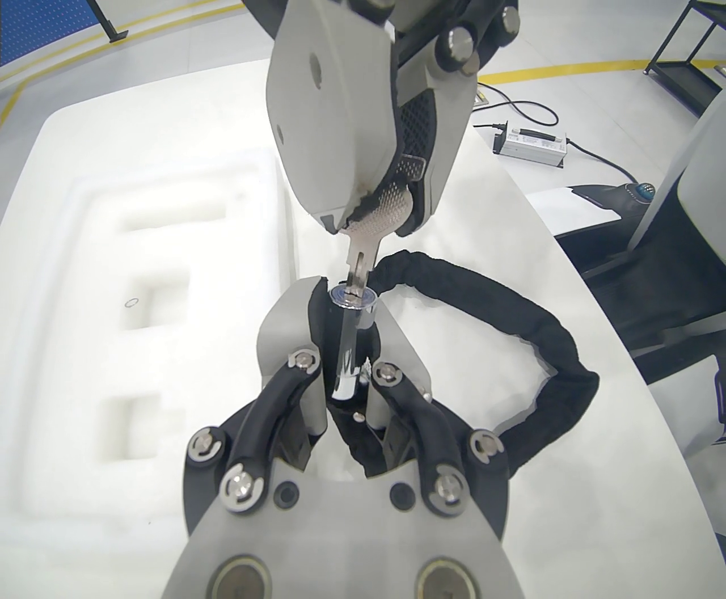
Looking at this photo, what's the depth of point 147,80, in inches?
59.7 inches
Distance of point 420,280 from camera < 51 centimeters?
yes
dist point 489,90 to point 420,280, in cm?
165.6 centimeters
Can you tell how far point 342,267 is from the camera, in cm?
25.4 centimeters
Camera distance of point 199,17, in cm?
184.0 centimeters
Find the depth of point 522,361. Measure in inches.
8.3 inches
